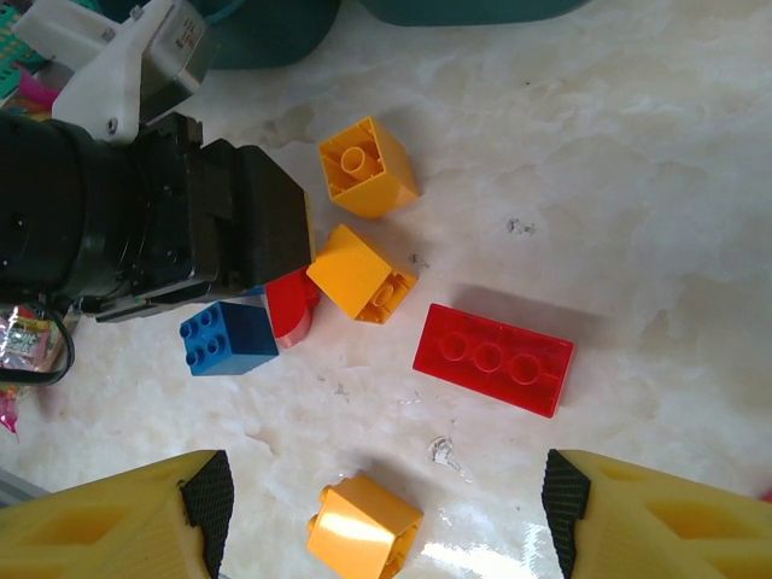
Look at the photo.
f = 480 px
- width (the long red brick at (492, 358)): 3.1 cm
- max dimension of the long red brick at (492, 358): 6.4 cm
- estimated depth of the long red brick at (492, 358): 20.4 cm
